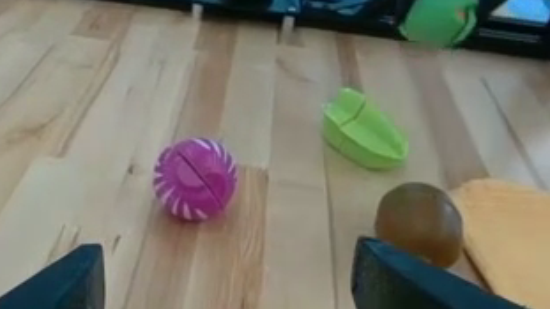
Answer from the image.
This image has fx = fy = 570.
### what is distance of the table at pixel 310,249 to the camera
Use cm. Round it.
38 cm

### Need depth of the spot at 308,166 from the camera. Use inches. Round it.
18 in

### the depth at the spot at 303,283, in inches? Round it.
14 in

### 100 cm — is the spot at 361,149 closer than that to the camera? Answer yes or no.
yes

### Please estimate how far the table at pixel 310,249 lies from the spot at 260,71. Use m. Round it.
0.25 m

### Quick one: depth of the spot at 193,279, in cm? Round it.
34 cm

